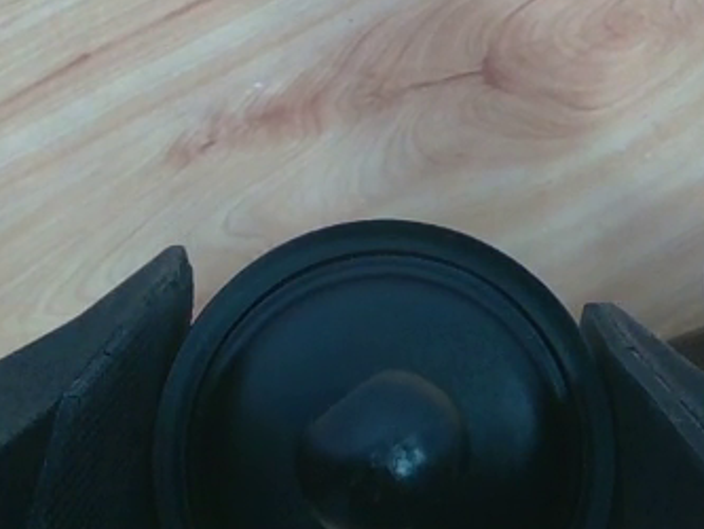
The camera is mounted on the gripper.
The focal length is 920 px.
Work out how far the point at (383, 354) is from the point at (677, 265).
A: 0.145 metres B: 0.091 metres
A
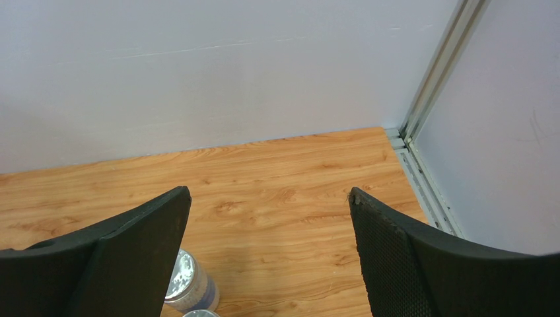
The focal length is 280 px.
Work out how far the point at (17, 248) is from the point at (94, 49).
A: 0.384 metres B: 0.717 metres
A
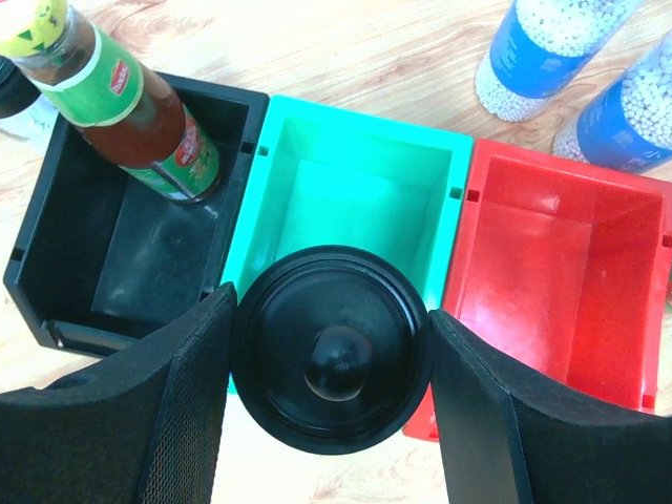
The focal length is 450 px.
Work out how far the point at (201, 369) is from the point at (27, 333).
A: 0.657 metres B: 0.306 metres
B
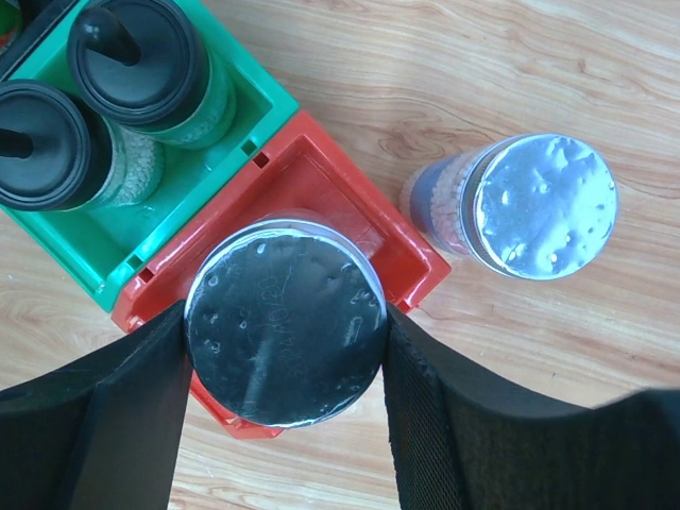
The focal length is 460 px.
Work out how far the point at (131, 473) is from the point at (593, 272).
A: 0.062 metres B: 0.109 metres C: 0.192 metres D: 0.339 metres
D
